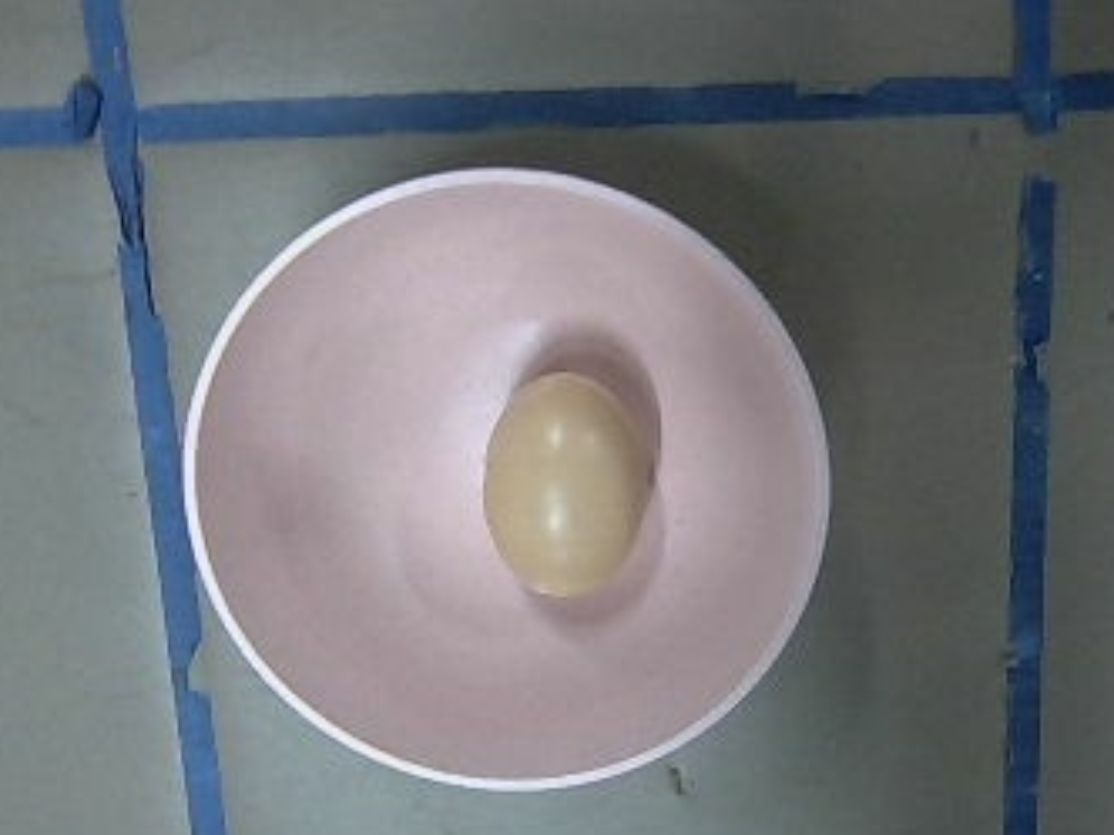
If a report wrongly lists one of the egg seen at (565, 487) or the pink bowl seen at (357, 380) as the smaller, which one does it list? the pink bowl
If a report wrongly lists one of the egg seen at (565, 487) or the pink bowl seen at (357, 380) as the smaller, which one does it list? the pink bowl
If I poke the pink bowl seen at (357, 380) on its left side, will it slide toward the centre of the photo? yes
